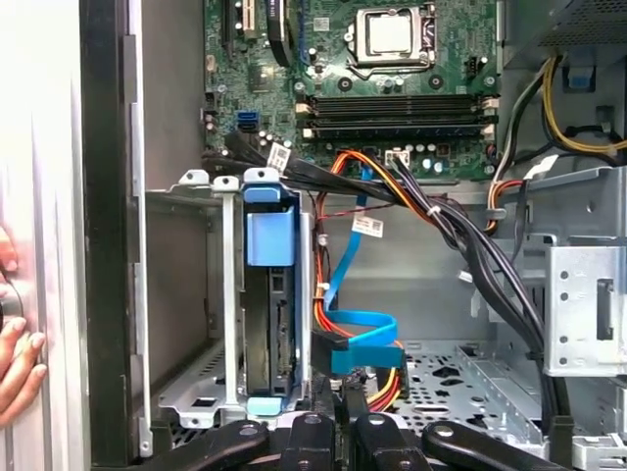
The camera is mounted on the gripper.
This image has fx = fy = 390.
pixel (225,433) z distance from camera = 0.104 m.
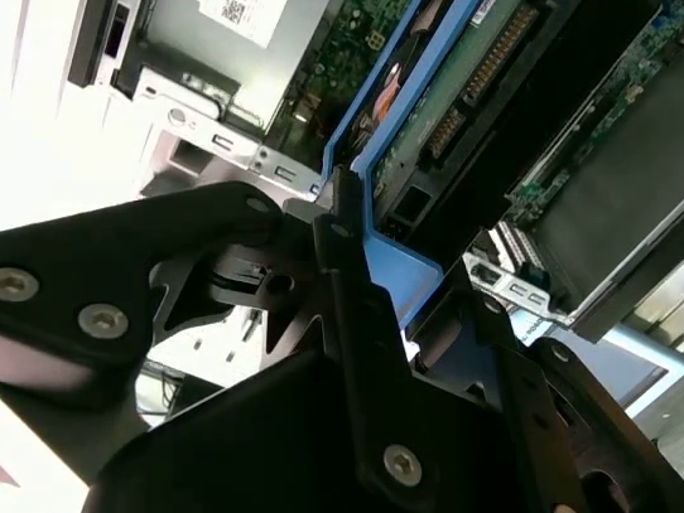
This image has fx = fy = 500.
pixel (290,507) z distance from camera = 0.063 m.
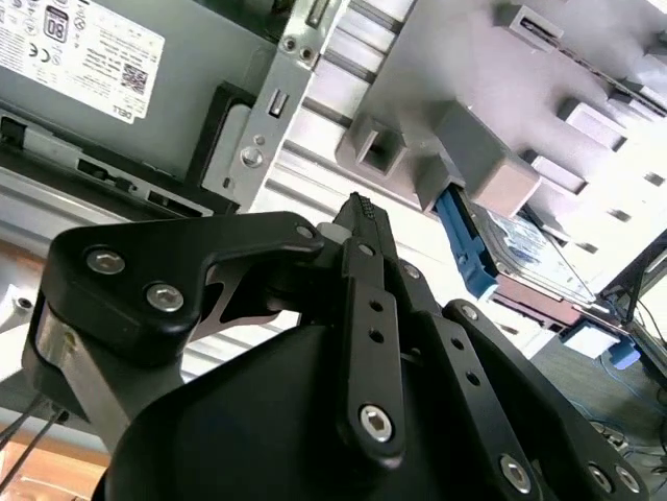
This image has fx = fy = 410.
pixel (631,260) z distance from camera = 0.400 m.
